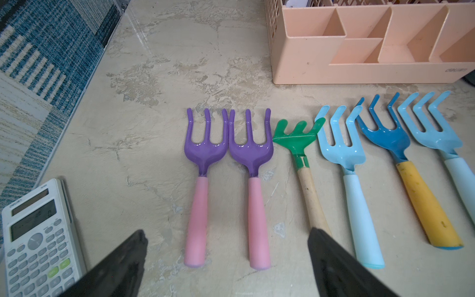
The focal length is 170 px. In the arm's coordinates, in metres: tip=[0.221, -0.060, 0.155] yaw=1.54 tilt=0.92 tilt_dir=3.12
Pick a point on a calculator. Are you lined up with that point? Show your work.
Calculator: pixel (45, 265)
Spot straight below the gripper: (231, 233)
Error right in the picture ≈ -0.232 m
Error up in the picture ≈ -0.032 m
Picture right, in the arm's axes = (cos(yaw), sin(yaw)) = (cos(1.54), sin(1.54)) = (0.031, 1.000)
Picture up, in the arm's axes = (-sin(yaw), cos(yaw)) = (-1.000, 0.031)
Move = error right * picture right + error up * picture up = -0.232 * (0.031, 1.000) + (-0.032) * (-1.000, 0.031) = (0.025, -0.233) m
Goal = tip + move = (0.221, -0.060) + (0.025, -0.233) = (0.246, -0.293) m
Length of the move = sqrt(0.025^2 + (-0.233)^2) = 0.234 m
Lined up (within 0.02 m)? 0.234 >= 0.02, so no
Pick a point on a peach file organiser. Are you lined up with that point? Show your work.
Peach file organiser: pixel (416, 38)
Spot straight below the gripper: (231, 233)
Error right in the picture ≈ 0.320 m
Error up in the picture ≈ 0.282 m
Picture right, in the arm's axes = (cos(yaw), sin(yaw)) = (cos(1.54), sin(1.54)) = (0.031, 1.000)
Picture up, in the arm's axes = (-sin(yaw), cos(yaw)) = (-1.000, 0.031)
Move = error right * picture right + error up * picture up = 0.320 * (0.031, 1.000) + 0.282 * (-1.000, 0.031) = (-0.272, 0.329) m
Goal = tip + move = (0.221, -0.060) + (-0.272, 0.329) = (-0.051, 0.269) m
Length of the move = sqrt((-0.272)^2 + 0.329^2) = 0.427 m
Lined up (within 0.02 m)? 0.427 >= 0.02, so no
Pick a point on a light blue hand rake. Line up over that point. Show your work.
Light blue hand rake: pixel (347, 156)
Spot straight below the gripper: (231, 233)
Error right in the picture ≈ 0.179 m
Error up in the picture ≈ 0.101 m
Picture right, in the arm's axes = (cos(yaw), sin(yaw)) = (cos(1.54), sin(1.54)) = (0.031, 1.000)
Picture up, in the arm's axes = (-sin(yaw), cos(yaw)) = (-1.000, 0.031)
Move = error right * picture right + error up * picture up = 0.179 * (0.031, 1.000) + 0.101 * (-1.000, 0.031) = (-0.095, 0.182) m
Goal = tip + move = (0.221, -0.060) + (-0.095, 0.182) = (0.126, 0.122) m
Length of the move = sqrt((-0.095)^2 + 0.182^2) = 0.205 m
Lined up already (within 0.02 m)? 0.205 >= 0.02, so no
